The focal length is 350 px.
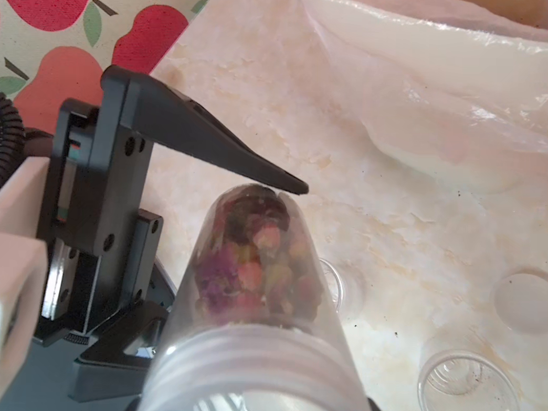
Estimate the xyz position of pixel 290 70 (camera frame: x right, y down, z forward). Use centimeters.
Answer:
(2.2, -18.8, 53.7)

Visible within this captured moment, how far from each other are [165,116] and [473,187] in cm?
36.9

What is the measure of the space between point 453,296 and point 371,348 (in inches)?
3.97

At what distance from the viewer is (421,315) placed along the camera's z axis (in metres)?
0.394

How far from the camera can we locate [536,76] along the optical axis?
0.592 feet

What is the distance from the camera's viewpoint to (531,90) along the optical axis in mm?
188

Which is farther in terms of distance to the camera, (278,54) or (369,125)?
(278,54)

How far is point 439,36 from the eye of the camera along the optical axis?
189 millimetres

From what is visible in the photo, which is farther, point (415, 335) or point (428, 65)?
point (415, 335)

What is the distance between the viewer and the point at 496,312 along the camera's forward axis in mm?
371

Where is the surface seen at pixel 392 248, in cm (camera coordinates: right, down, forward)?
(13.7, 4.7, 42.1)

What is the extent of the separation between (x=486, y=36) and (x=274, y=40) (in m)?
0.429

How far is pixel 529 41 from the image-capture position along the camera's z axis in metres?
0.170

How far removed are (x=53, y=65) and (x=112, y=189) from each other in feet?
1.973

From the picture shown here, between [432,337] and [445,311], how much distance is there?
3.0cm

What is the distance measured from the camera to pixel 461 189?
0.412m

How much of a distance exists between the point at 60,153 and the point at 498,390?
0.416 metres

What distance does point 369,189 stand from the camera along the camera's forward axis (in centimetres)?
44.9

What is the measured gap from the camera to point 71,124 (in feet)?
0.402

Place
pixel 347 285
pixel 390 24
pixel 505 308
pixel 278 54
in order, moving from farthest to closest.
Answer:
1. pixel 278 54
2. pixel 347 285
3. pixel 505 308
4. pixel 390 24

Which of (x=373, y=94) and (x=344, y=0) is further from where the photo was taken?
(x=373, y=94)

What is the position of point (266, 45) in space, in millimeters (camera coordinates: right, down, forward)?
(-13, -234, 564)

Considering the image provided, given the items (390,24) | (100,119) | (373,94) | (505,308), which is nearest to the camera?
(100,119)
